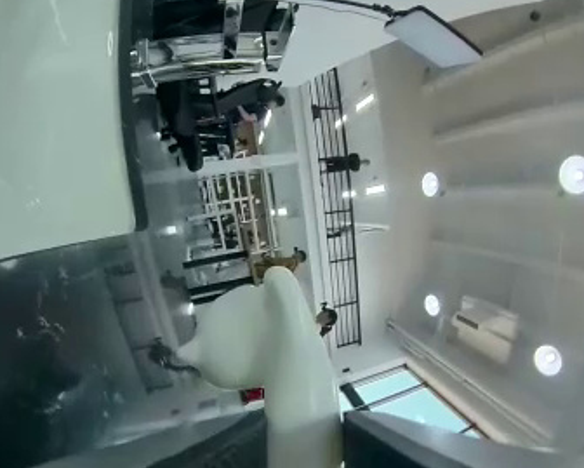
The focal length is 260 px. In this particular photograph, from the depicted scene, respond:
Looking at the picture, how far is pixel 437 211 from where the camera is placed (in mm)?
6660

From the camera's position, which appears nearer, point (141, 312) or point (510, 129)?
point (141, 312)

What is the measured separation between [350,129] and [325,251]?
321.9 cm

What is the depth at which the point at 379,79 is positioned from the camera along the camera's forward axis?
241.75 inches

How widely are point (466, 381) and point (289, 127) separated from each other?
7087 millimetres

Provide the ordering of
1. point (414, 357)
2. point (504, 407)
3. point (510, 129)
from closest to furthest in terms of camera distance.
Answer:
1. point (504, 407)
2. point (510, 129)
3. point (414, 357)

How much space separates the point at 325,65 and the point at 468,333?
604.0 centimetres

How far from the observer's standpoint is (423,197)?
6764 millimetres

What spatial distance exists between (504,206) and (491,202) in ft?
1.19

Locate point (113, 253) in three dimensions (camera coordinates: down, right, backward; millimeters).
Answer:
(11, -142, -188)

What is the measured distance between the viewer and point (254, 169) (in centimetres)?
580.7

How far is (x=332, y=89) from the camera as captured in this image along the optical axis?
649.2cm

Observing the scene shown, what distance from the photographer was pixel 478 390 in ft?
13.57

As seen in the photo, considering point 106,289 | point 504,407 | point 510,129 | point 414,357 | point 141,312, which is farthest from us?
point 414,357

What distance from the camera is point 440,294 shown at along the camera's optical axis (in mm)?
6195

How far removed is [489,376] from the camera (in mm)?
4301

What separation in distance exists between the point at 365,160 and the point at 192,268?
531.4cm

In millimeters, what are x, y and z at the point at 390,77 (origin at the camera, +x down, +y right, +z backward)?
(-4043, 2410, -6125)

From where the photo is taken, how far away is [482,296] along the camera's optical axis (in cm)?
507.1

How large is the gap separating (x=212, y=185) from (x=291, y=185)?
1.90 meters

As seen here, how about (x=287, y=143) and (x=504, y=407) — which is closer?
(x=504, y=407)

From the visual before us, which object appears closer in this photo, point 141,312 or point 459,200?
point 141,312

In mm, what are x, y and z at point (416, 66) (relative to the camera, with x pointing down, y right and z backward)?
(-4435, 3114, -6041)
